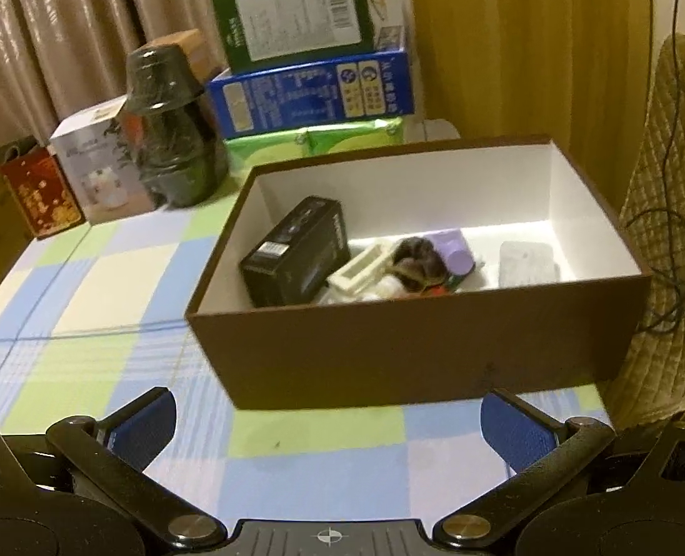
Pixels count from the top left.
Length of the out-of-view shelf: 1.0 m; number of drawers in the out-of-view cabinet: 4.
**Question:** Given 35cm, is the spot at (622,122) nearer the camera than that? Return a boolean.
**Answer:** False

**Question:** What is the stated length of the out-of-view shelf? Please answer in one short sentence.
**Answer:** The stated length of the out-of-view shelf is 1.0 m.

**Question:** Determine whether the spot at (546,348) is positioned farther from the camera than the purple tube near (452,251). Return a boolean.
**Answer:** False

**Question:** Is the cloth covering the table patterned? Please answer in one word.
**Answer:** Yes

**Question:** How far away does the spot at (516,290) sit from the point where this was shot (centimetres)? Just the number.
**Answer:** 28.5

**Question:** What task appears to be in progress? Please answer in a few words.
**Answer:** Picking or placing small items

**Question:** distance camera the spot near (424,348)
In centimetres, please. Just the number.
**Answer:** 32.4

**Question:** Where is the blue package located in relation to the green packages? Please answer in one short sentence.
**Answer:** The blue package is on top of the bright green packages.

